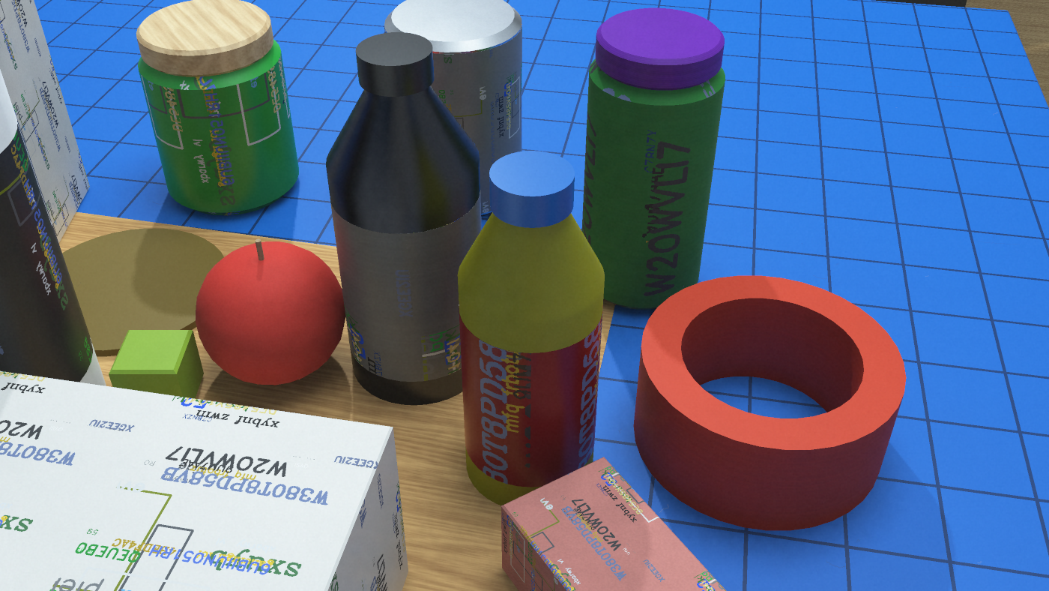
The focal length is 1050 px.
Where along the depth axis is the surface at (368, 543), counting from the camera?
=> Around 0.35 m.
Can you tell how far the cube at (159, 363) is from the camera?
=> Around 0.47 m.
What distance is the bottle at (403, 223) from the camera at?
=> Around 0.42 m.
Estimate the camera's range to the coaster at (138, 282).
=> Around 0.55 m.
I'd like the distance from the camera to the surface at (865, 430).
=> Around 0.41 m.
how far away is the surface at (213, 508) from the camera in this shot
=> Around 0.34 m.
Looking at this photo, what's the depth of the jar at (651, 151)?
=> Around 0.48 m.
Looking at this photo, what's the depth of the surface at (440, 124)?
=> Around 0.42 m.
